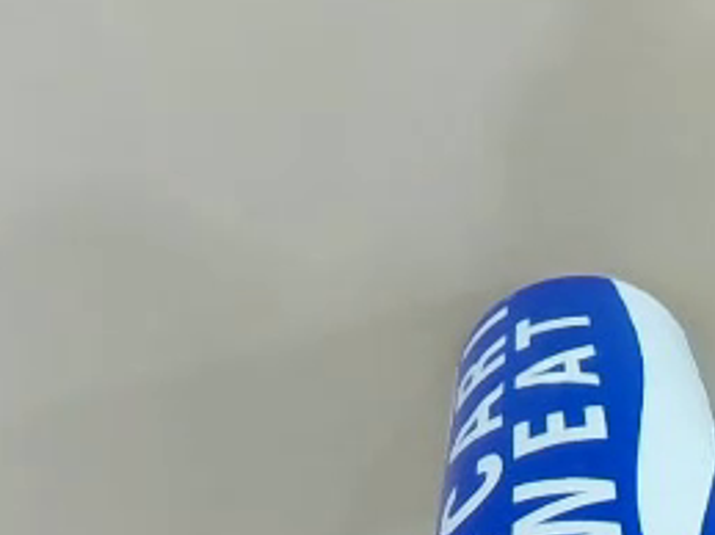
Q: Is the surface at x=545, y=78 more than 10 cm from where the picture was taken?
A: yes
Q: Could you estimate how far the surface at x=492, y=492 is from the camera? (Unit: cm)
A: 13.2 cm
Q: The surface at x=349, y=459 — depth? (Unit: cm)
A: 23.0 cm
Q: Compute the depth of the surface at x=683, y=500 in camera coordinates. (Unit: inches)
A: 4.7 in
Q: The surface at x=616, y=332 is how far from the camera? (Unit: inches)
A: 6.3 in
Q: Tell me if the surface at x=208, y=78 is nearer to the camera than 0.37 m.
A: yes
